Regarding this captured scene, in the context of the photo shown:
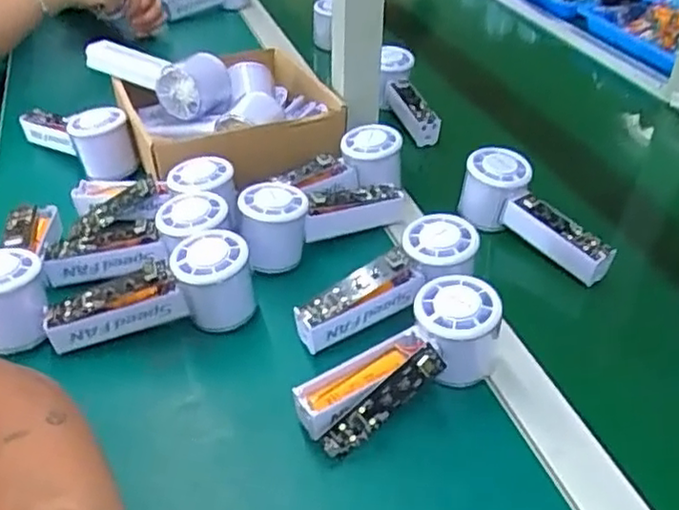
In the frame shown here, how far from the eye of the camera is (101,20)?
98.4cm

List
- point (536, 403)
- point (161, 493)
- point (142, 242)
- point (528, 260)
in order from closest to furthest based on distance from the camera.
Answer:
1. point (161, 493)
2. point (536, 403)
3. point (142, 242)
4. point (528, 260)

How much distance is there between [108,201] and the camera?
23.63 inches

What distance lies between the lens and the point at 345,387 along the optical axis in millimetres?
427

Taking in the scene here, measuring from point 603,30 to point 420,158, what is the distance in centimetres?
50.6

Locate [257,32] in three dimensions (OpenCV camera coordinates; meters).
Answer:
(-0.130, -0.354, 1.066)

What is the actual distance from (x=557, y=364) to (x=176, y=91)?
459mm

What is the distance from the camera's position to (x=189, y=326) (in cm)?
50.3

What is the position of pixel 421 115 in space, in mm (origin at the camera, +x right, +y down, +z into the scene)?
(91, -156, 746)

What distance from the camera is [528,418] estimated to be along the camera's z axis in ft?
1.476

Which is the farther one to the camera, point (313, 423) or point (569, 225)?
point (569, 225)

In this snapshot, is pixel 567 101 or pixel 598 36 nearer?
pixel 598 36

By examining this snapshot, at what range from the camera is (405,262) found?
49.5cm

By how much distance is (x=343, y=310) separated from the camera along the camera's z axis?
480 millimetres

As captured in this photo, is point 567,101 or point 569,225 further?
point 567,101

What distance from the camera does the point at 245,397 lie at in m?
0.465

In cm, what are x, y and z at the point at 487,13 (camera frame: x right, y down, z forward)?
(30.9, -50.2, 139.3)

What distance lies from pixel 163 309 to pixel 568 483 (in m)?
0.299

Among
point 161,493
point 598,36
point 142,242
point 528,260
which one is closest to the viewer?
point 161,493

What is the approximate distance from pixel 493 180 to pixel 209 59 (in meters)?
0.321

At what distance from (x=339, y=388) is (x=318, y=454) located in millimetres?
44

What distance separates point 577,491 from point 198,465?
235 millimetres

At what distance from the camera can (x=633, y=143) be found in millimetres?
965
